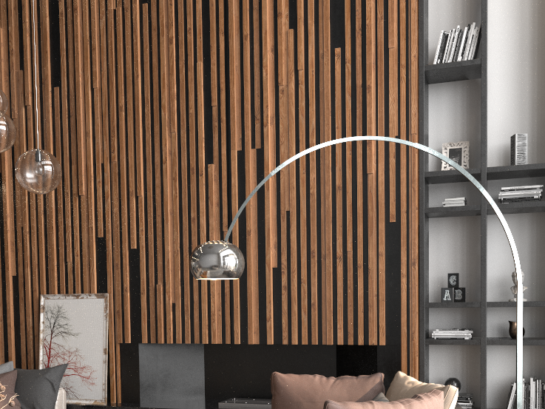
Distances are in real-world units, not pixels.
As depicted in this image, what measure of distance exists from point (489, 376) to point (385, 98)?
7.77 ft

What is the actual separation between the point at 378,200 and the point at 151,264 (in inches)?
81.0

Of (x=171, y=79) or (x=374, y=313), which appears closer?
(x=374, y=313)

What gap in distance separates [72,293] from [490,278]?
3.70 m

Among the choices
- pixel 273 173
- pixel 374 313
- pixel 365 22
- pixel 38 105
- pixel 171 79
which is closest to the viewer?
pixel 273 173

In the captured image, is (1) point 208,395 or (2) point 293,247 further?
(1) point 208,395

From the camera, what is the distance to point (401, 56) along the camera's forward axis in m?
5.22

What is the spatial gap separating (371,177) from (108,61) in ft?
8.59

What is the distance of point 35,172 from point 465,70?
11.1 feet

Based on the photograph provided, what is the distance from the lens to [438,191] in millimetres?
5477

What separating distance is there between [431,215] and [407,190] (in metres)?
0.39

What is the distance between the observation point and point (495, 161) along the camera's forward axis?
5.36m

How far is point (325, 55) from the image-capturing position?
5.41 metres

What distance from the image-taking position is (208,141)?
569 cm

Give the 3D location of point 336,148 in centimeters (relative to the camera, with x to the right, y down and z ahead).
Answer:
(51, -43, 529)

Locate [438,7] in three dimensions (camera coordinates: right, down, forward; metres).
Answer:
(1.36, -1.57, 5.69)

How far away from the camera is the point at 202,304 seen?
5482 mm

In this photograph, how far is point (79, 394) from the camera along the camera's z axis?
223 inches

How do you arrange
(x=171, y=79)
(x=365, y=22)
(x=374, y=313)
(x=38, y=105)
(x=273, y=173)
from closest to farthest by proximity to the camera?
(x=273, y=173) < (x=374, y=313) < (x=365, y=22) < (x=171, y=79) < (x=38, y=105)

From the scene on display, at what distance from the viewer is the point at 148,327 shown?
223 inches

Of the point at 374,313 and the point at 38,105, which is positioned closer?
the point at 374,313

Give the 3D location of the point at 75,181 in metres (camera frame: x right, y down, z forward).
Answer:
(-1.79, -0.19, 6.06)

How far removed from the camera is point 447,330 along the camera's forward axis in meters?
5.02
